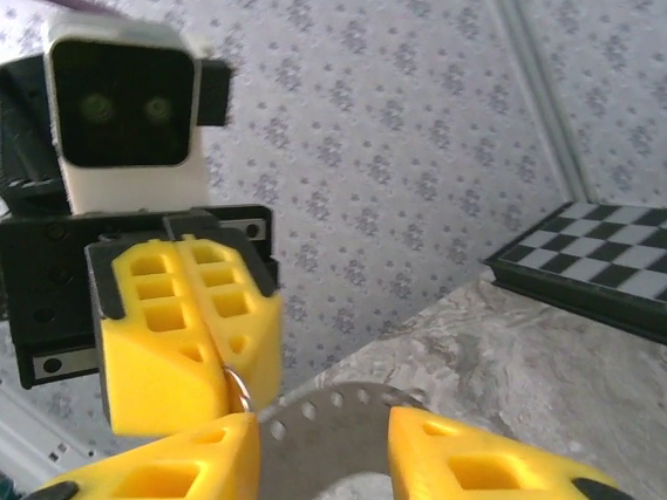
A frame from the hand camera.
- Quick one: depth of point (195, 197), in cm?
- 18.6 cm.
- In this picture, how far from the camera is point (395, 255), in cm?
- 78.5 cm.
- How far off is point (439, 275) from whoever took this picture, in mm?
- 810 mm.
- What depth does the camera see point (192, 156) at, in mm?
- 167 mm.
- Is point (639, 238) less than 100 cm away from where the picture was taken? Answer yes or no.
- Yes.
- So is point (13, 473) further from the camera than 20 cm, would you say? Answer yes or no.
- Yes.
